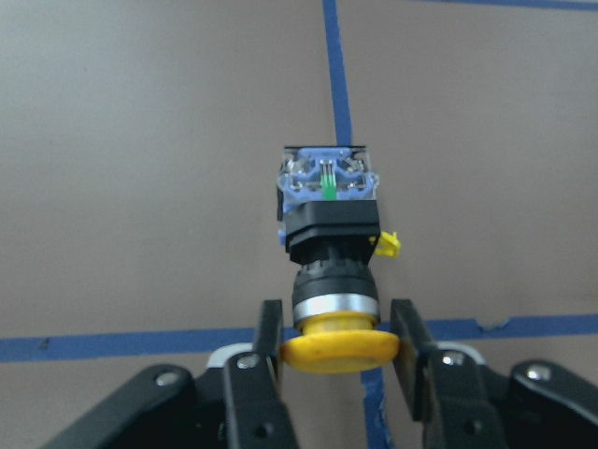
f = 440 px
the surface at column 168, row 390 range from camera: 4.0 inches
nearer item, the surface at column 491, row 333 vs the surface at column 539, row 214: the surface at column 491, row 333
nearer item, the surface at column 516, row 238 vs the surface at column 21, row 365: the surface at column 21, row 365
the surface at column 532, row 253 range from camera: 9.0 inches
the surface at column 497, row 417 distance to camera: 3.3 inches
